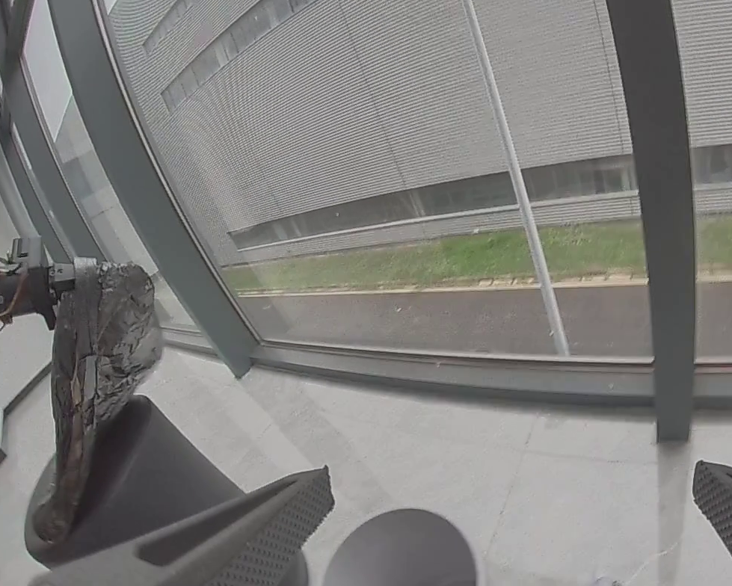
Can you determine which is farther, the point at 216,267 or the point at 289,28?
the point at 216,267

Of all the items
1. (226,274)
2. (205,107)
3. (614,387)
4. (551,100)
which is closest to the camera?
(551,100)

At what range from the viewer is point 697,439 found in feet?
1.662

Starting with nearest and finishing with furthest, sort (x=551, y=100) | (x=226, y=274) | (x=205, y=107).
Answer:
1. (x=551, y=100)
2. (x=205, y=107)
3. (x=226, y=274)

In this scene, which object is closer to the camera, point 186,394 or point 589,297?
point 589,297

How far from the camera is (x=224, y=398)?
1.495 meters

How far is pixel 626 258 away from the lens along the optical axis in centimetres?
57.0

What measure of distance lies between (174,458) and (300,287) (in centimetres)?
68.2

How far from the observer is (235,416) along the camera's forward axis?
4.442 feet

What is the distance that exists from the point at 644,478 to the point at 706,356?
27.8 cm

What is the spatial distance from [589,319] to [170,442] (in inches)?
31.07

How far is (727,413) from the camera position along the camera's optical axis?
19.57 inches

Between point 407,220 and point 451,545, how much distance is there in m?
0.609

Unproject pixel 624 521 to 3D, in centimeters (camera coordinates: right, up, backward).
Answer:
(39.5, -39.4, -49.0)

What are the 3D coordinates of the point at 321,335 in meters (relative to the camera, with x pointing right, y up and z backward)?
(-0.147, -0.140, -1.322)

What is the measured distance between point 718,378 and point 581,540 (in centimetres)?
40.7

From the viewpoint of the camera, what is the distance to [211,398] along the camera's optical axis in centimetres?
154.5

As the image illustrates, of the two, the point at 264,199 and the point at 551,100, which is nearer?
the point at 551,100

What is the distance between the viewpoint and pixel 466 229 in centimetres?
74.6

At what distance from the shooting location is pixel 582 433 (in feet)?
2.197

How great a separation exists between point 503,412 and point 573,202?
1.642 ft

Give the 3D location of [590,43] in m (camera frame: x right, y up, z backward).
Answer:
(0.289, 0.357, -0.418)

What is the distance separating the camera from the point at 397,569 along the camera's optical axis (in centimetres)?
54.1
